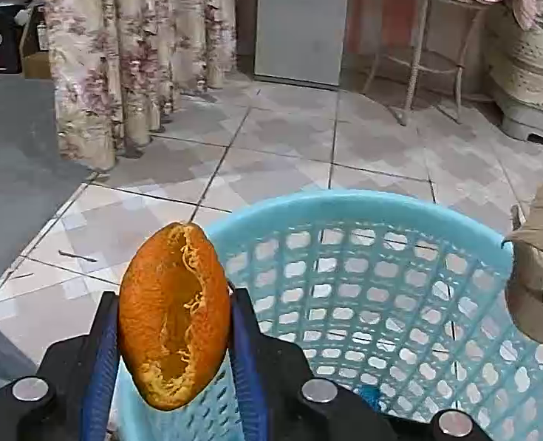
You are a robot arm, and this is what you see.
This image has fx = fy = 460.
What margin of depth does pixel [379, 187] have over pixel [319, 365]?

866mm.

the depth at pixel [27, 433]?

62mm.

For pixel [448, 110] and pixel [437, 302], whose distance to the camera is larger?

Pixel [448, 110].

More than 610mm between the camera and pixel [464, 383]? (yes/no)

No.

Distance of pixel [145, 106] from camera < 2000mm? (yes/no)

Yes.

